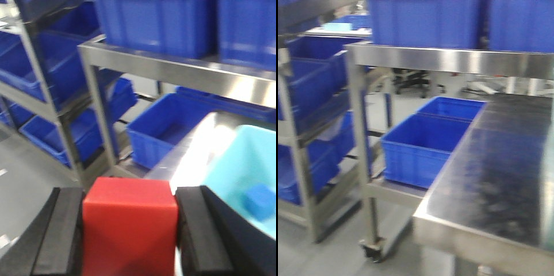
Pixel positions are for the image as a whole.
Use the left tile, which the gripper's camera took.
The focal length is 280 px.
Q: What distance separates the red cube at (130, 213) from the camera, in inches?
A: about 3.8 in
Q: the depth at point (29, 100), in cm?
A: about 129.8 cm
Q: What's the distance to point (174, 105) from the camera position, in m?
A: about 1.215 m
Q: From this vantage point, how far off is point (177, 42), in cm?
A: about 64.8 cm
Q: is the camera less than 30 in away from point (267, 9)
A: yep
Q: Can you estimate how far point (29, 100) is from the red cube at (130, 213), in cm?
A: about 131.5 cm
